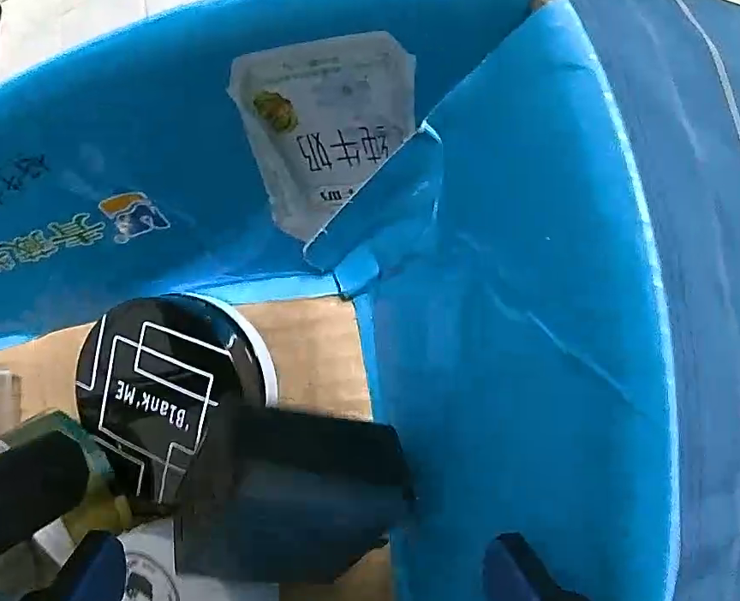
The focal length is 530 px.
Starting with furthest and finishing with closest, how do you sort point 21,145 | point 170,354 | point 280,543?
point 170,354
point 280,543
point 21,145

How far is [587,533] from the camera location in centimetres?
8.7

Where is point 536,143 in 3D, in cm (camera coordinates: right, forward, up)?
(3.2, 9.4, 3.0)

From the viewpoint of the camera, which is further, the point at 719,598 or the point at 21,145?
the point at 719,598

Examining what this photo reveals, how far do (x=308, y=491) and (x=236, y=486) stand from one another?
0.062 ft

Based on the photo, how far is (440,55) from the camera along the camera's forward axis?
0.098 meters

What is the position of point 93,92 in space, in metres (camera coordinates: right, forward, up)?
(-0.057, 0.097, 0.048)

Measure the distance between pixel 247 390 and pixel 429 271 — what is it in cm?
6.5

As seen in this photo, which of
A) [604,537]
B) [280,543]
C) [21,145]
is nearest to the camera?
[604,537]

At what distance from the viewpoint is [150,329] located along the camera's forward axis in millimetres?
160

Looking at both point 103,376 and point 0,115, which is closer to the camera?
point 0,115

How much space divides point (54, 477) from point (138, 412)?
6.4 cm

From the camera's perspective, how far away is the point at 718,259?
177 mm

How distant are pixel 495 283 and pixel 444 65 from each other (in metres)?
0.048

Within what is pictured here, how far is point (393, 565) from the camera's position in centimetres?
17.2

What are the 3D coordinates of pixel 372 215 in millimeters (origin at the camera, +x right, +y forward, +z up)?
(1, 149, 24)

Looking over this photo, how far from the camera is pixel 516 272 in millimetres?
106

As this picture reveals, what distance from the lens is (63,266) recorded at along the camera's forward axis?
157mm

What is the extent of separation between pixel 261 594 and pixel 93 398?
3.59 inches

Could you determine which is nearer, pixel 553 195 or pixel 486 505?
pixel 553 195

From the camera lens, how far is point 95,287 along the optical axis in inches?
6.83

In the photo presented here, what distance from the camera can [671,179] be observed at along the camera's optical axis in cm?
18.2

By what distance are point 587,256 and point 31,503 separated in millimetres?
121
